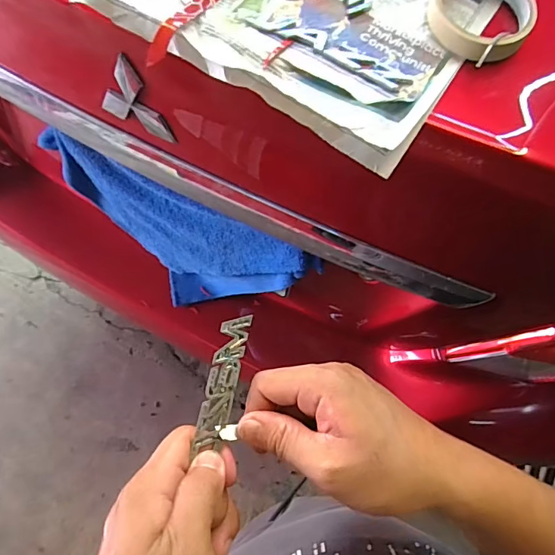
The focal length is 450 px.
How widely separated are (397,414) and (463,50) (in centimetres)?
31.6

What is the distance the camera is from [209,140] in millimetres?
517

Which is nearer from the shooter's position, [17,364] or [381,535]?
[381,535]

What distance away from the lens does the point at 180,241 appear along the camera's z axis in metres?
0.717

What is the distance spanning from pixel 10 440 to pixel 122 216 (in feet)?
3.119

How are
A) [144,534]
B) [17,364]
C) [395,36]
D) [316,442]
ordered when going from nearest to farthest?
[144,534] < [316,442] < [395,36] < [17,364]

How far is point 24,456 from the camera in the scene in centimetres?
131.4

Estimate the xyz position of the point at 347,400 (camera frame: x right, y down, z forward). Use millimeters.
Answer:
(40, 71, 253)

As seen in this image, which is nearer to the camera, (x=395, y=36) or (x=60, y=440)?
(x=395, y=36)

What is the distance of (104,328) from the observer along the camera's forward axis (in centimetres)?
148.2

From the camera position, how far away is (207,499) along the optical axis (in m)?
0.232

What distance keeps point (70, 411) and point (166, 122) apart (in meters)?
1.189

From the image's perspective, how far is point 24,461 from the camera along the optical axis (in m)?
1.276

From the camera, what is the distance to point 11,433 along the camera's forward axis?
52.57 inches

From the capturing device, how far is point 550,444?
3.449ft

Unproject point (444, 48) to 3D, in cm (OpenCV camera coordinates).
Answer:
(14.7, -19.9, 39.7)

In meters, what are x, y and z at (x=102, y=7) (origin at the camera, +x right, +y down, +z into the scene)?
(-0.147, -0.228, 0.414)

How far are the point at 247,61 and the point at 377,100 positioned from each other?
108mm

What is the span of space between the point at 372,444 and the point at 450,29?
0.350 m

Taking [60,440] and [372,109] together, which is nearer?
[372,109]

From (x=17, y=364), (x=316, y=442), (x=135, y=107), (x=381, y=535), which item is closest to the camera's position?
(x=316, y=442)

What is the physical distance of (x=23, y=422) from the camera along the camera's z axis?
1.350 meters

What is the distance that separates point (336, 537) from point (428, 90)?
14.04 inches
